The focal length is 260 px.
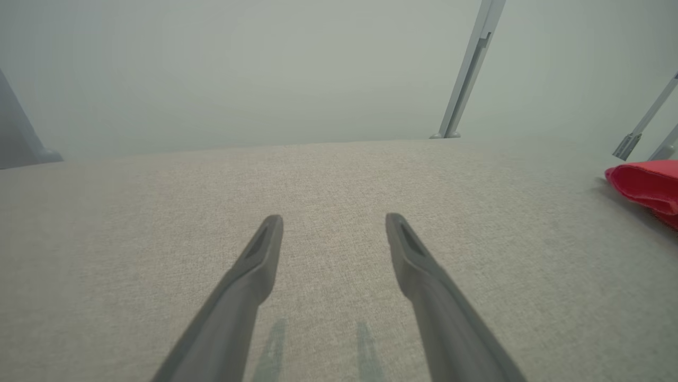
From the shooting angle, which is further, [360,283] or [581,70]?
[581,70]

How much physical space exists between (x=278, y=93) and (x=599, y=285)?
2.065ft

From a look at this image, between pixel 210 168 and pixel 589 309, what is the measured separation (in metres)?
0.358

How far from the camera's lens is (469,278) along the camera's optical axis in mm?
186

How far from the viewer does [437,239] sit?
21.5cm

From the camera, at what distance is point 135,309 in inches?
5.84

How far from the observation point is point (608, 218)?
0.881ft

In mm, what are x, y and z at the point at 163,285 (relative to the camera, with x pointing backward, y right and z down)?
(-162, -112, 52)

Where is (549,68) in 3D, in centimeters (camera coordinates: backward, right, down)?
(-73.2, 61.7, -39.7)

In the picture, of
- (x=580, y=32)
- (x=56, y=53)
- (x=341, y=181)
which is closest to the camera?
(x=341, y=181)

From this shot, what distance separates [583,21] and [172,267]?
3.503 ft

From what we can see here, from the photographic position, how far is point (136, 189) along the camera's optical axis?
0.788 feet

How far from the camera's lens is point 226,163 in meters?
0.299

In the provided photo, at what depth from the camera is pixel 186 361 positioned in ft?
0.170

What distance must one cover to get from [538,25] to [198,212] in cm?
90.9

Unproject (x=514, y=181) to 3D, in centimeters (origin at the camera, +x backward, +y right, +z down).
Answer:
(-30.6, 20.9, -2.6)

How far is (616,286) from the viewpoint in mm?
194

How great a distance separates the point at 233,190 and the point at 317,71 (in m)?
0.458

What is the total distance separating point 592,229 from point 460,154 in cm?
17.0

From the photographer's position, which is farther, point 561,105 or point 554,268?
point 561,105

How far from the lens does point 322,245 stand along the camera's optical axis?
0.655 feet

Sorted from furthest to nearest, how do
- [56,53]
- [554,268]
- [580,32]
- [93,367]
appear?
[580,32] → [56,53] → [554,268] → [93,367]

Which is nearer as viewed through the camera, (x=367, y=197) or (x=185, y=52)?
(x=367, y=197)
